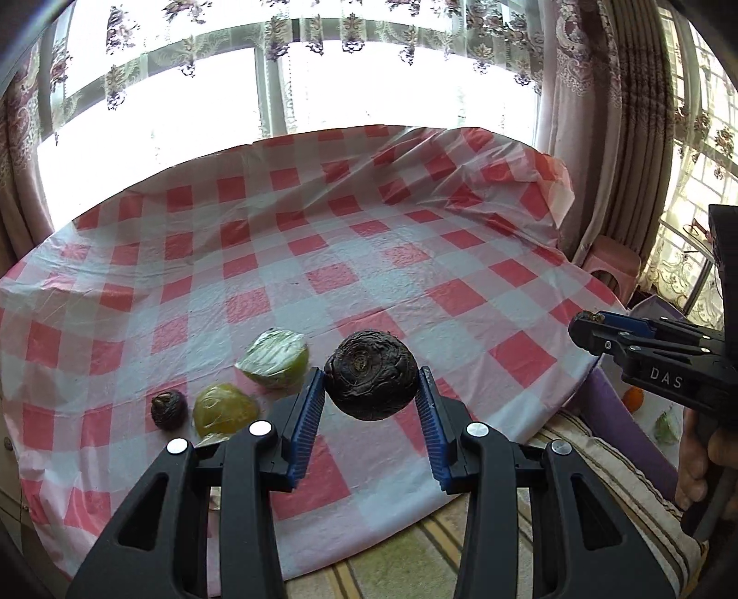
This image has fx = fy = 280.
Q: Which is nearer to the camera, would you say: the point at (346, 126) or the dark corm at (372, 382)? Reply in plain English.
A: Weighing the point at (346, 126) against the dark corm at (372, 382) for camera distance, the nearer is the dark corm at (372, 382).
